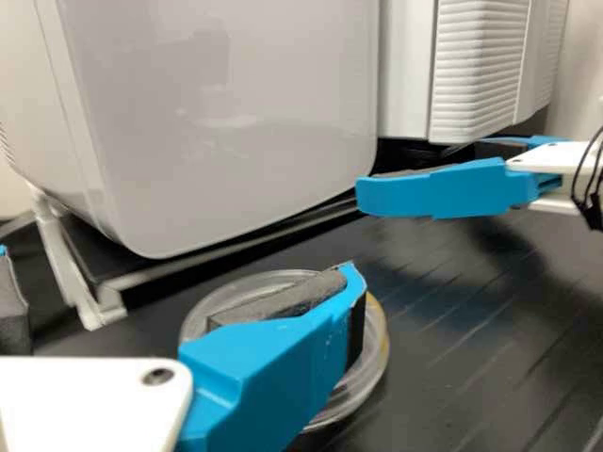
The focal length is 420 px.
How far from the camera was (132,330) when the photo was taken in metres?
0.226

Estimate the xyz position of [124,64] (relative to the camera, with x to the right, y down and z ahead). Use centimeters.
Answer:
(-9.5, -8.6, 23.2)

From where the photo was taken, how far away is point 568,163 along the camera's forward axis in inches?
9.13

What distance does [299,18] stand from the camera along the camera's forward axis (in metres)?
0.304

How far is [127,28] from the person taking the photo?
0.228 meters

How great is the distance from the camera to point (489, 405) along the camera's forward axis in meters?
0.162

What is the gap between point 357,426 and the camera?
15.8 cm

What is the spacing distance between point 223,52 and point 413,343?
0.207 m

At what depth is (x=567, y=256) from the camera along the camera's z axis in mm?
269

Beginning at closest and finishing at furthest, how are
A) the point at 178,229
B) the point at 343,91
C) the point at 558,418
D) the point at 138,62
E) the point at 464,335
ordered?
the point at 558,418 < the point at 464,335 < the point at 138,62 < the point at 178,229 < the point at 343,91

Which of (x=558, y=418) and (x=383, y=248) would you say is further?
(x=383, y=248)

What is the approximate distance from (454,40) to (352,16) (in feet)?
0.311

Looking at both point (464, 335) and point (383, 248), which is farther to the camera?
point (383, 248)

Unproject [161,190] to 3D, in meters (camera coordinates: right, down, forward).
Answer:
(-0.085, -0.020, 0.265)

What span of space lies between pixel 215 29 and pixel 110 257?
6.77 inches

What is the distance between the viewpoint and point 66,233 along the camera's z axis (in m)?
0.355

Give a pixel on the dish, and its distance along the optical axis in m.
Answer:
(376, 363), 0.181 m

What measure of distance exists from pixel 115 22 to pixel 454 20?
0.899ft
